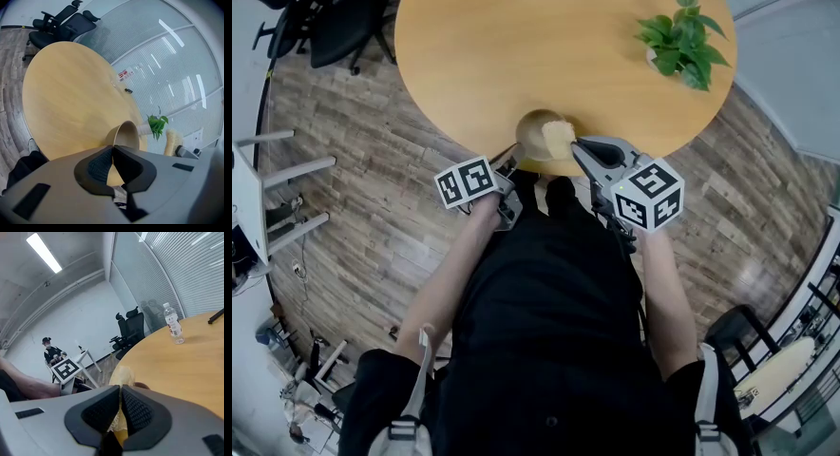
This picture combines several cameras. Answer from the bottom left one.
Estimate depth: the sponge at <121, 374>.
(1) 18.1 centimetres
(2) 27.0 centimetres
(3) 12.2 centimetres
3
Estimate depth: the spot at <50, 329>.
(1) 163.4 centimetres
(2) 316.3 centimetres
2
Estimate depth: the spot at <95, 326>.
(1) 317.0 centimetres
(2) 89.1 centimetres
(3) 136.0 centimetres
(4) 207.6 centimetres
1
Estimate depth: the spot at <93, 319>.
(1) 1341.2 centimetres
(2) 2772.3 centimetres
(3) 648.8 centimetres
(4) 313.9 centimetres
4
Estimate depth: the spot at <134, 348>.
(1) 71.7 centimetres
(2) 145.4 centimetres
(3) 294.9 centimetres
1
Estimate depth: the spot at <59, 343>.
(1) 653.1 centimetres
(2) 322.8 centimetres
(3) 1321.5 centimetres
2
